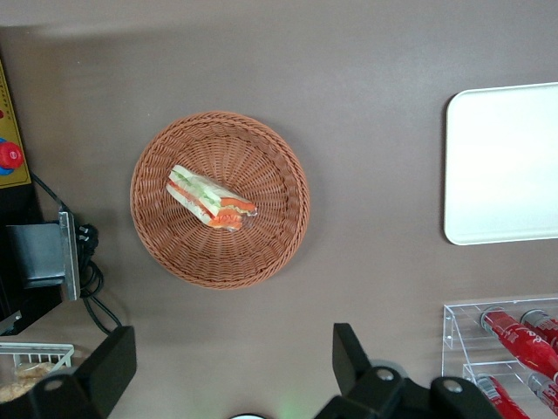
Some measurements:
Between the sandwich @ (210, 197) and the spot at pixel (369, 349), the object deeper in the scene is the spot at pixel (369, 349).
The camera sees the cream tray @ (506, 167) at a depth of 0.58 m.
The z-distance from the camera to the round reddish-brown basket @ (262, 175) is 0.58 m.
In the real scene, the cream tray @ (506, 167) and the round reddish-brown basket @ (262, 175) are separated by 0.42 m, point to point.
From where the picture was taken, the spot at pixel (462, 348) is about 0.66 m away.
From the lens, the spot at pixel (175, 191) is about 0.55 m away.
